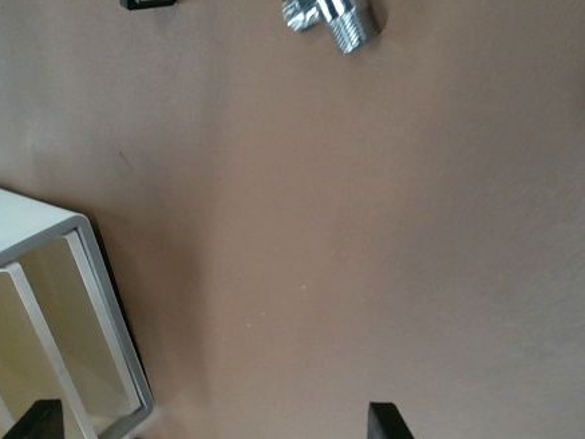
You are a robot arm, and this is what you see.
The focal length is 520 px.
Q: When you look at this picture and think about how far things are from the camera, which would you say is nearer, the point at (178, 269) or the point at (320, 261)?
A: The point at (320, 261).
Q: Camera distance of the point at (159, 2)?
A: About 0.313m.
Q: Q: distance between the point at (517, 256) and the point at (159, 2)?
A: About 0.246m.
